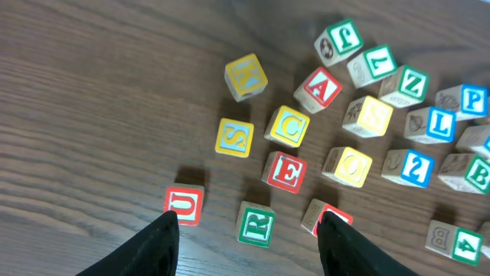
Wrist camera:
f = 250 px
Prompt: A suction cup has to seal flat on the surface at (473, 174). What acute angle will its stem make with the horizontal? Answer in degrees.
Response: approximately 89°

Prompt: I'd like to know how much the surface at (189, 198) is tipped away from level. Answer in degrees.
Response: approximately 0°

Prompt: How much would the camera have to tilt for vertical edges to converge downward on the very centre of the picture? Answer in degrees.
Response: approximately 8°

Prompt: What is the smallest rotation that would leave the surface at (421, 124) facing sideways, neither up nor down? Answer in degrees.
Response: approximately 1°

